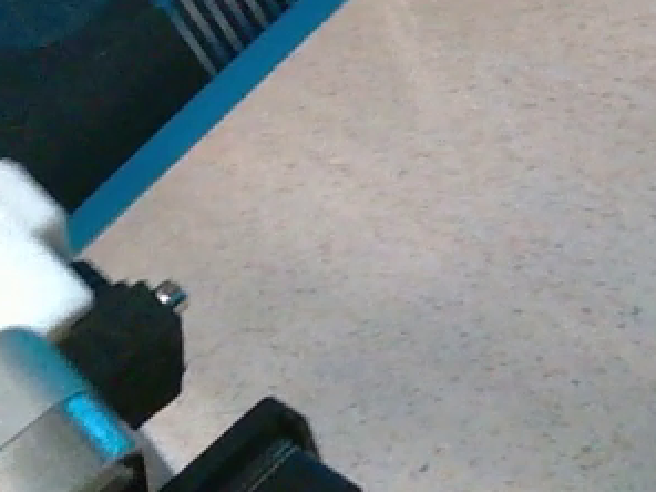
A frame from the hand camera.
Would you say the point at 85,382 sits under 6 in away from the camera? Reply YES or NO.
YES
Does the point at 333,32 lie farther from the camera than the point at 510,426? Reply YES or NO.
YES
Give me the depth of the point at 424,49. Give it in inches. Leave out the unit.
27.9
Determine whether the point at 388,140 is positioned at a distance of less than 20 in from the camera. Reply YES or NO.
NO
